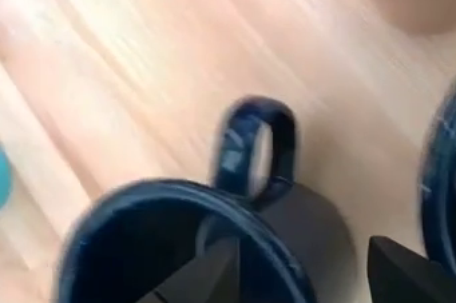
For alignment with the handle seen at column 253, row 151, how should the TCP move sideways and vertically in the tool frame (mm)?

17 millimeters left, 11 millimeters up.

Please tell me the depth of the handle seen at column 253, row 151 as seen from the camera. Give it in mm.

~152 millimeters.

